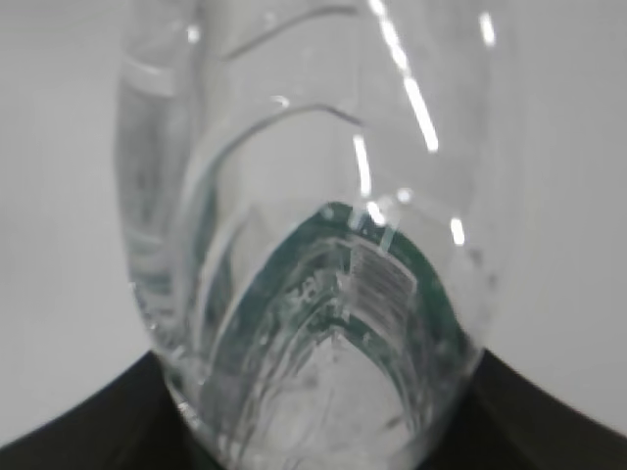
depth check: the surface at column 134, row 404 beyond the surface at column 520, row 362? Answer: No
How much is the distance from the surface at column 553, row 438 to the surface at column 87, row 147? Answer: 454 mm
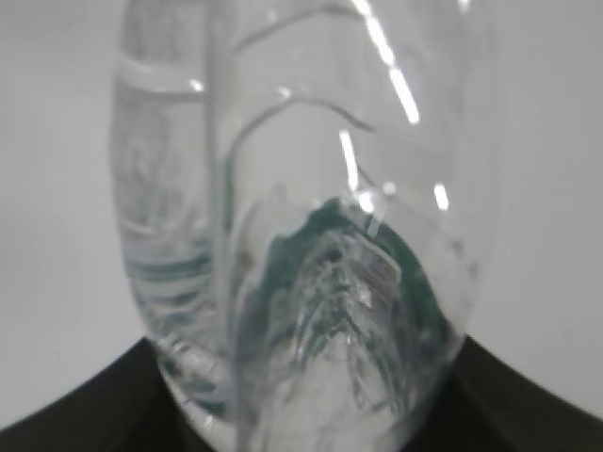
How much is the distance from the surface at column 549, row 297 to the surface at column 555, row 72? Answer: 166 mm
